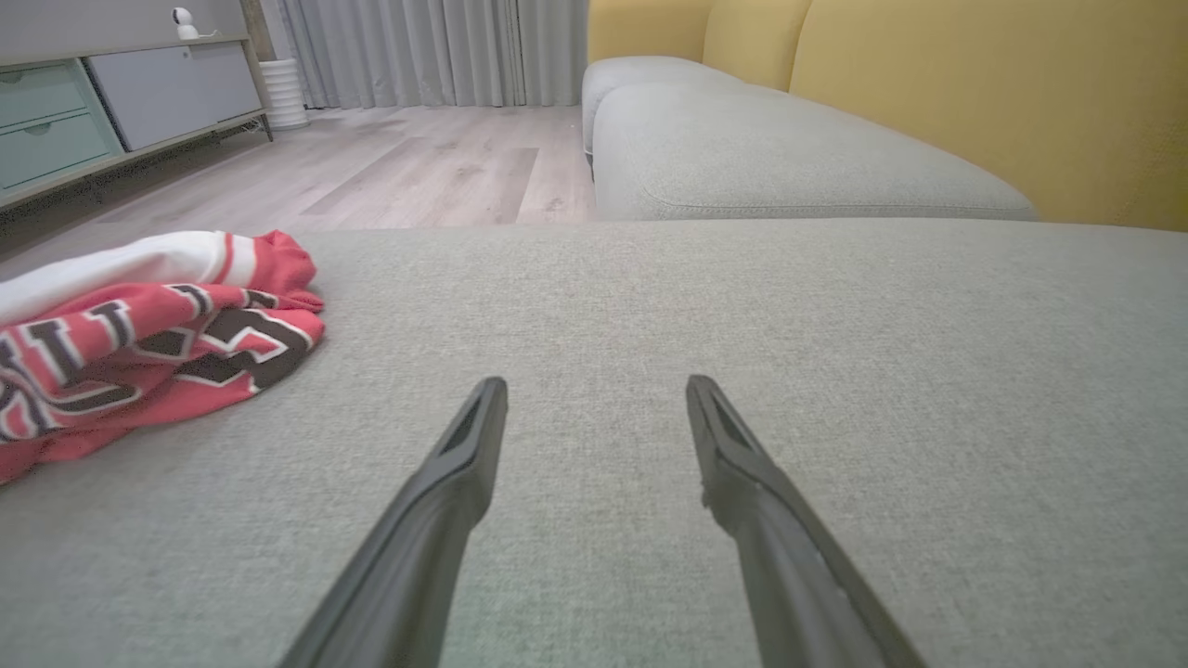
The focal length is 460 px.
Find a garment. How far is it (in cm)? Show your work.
Position in the image: (174, 326)
Edges: (115, 250), (172, 421)
Span in pixels = √((172 - 115)² + (421 - 250)²) = 180 px
Real span ≈ 7.7 cm
Depth = focal length × real span / span in pixels = 460 × 7.7 / 180 = 19.7 cm
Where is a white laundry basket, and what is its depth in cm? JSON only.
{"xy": [286, 112], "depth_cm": 257.0}
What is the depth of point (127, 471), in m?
0.171
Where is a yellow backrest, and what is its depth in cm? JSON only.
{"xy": [1037, 84], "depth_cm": 62.5}
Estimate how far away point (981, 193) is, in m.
0.576
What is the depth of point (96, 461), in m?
0.175
